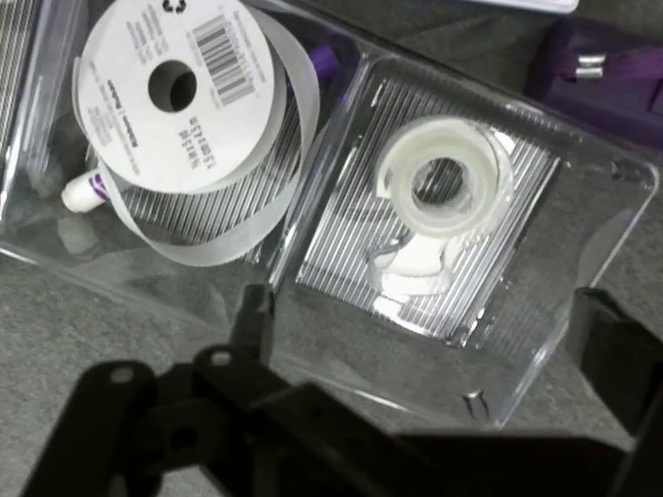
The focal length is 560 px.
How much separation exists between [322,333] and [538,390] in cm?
11.8

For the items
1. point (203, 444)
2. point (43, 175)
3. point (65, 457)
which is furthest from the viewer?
point (43, 175)

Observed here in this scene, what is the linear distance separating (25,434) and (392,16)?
29.6cm

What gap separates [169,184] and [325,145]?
66 millimetres

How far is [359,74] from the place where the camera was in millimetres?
228

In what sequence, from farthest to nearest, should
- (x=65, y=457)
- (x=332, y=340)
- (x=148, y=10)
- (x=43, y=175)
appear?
(x=332, y=340) → (x=43, y=175) → (x=148, y=10) → (x=65, y=457)

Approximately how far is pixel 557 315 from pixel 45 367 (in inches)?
10.31

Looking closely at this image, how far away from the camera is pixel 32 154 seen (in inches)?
10.00

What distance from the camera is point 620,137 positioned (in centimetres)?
22.5

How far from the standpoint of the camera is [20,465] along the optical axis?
32.2 cm

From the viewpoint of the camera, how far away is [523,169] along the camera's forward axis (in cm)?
25.1

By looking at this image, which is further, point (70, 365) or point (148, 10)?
point (70, 365)

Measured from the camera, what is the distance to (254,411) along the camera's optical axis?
93 mm

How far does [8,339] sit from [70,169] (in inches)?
4.22

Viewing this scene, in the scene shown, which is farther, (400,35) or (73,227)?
(73,227)

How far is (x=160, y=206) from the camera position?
262 mm

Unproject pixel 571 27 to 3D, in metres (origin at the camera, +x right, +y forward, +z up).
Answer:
(0.088, 0.207, 0.082)

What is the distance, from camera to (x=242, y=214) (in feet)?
0.859

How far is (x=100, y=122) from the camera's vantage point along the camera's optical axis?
0.219 m

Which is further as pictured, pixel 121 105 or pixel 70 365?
pixel 70 365

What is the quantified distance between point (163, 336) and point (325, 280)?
0.091 meters

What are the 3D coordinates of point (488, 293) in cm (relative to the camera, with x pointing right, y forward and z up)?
(7.7, 27.5, -2.2)

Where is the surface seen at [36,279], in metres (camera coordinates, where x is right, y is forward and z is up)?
(-0.151, 0.283, -0.016)
